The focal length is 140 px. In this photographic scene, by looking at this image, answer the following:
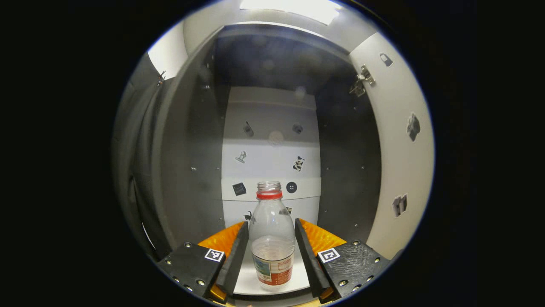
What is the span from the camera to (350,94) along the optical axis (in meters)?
0.250

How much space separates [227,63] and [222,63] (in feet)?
0.041

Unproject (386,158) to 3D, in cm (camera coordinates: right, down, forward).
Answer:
(19.5, 0.8, 16.5)

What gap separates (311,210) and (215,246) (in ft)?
1.380

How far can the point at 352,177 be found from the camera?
0.867 ft

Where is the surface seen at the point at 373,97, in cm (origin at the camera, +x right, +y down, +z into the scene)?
(19.5, -12.4, 17.8)

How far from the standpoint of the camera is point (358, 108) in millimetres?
231

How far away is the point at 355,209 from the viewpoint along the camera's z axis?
233 mm

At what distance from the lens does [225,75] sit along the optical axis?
35.6cm

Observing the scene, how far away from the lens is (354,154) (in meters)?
0.261

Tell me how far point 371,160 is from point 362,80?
186mm

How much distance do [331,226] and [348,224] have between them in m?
0.082

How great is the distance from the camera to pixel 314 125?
1.595ft

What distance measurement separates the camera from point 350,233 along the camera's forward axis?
0.731 ft

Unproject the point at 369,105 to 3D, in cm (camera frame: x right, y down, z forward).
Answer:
(19.4, -10.9, 19.4)

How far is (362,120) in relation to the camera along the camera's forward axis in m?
0.226

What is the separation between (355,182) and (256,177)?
295 millimetres

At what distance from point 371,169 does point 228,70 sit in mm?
476
